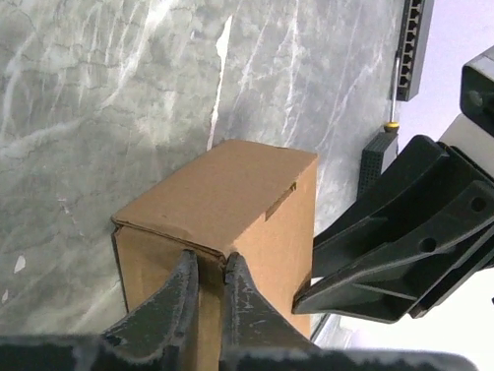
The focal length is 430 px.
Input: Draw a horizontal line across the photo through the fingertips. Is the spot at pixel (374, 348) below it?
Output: yes
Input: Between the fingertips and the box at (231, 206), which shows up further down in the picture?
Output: the fingertips
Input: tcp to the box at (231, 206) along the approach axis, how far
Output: 24 millimetres
